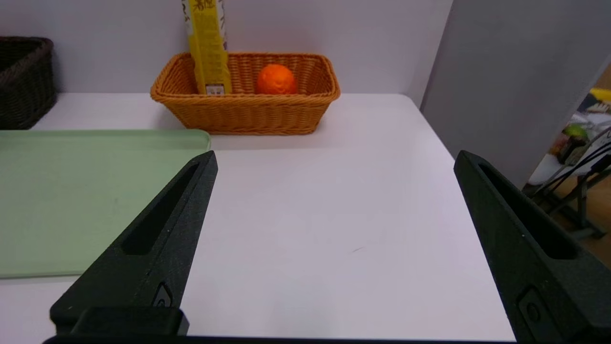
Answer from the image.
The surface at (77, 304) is 0.241 metres above the table.
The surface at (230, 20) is 0.134 metres above the table.
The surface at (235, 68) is 0.054 metres above the table.
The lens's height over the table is 0.303 metres.
